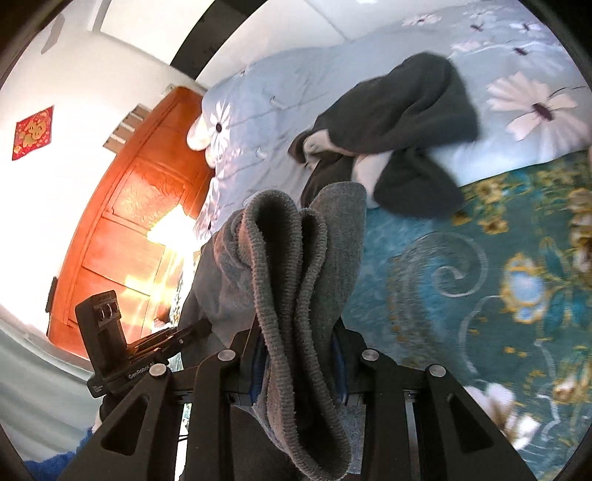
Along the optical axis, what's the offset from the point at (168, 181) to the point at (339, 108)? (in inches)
-22.9 in.

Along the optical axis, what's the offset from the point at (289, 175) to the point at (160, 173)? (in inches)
16.5 in.

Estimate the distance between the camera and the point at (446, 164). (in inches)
10.2 in.

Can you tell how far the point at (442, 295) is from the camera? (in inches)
9.6 in.

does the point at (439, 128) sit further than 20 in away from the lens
No.

